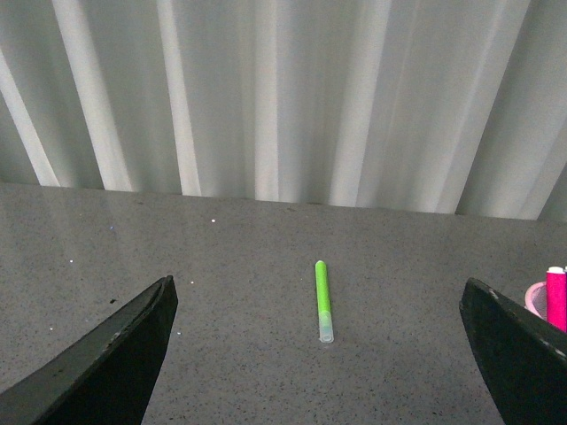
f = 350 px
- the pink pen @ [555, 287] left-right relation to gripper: right
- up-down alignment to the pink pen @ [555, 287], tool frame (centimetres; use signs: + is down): 16.6
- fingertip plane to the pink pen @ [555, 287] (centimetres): 19.0
